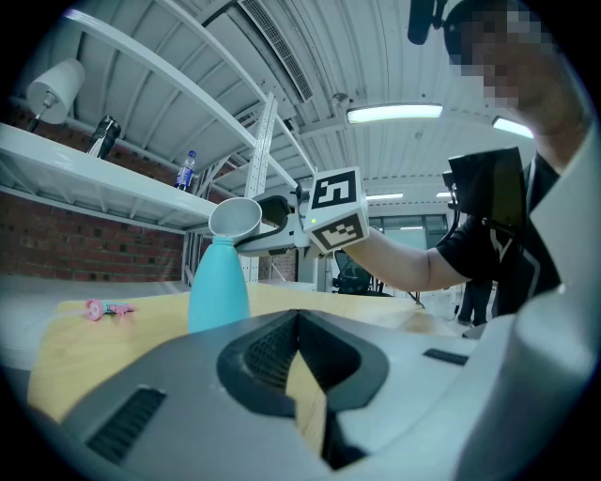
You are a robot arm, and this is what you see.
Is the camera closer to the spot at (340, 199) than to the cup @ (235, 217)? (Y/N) Y
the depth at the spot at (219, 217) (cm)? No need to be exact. 20 cm, roughly.
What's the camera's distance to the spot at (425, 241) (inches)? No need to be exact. I'd estimate 149 in.
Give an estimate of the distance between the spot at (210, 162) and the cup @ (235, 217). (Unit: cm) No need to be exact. Somewhere around 84 cm.
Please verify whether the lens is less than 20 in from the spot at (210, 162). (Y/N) N
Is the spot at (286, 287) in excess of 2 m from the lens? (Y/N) N
